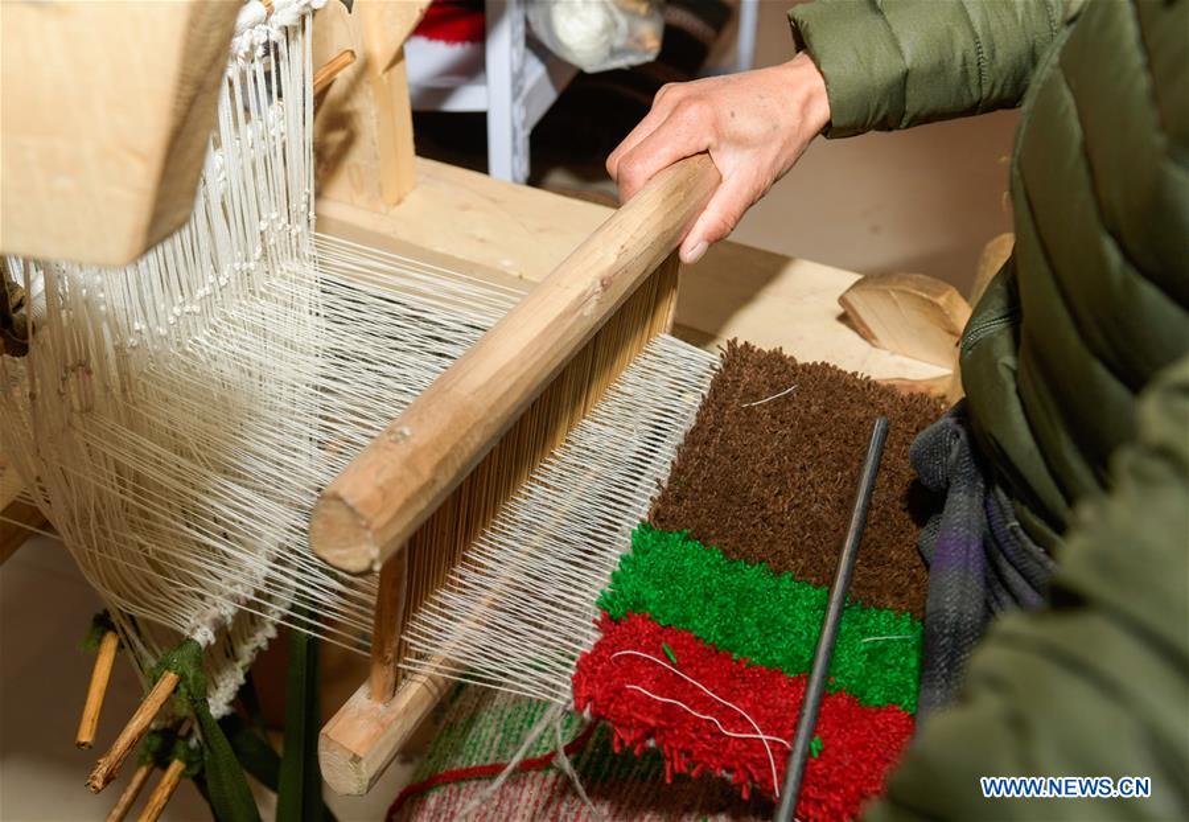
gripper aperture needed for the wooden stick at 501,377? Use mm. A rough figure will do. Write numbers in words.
Forty-six millimetres.

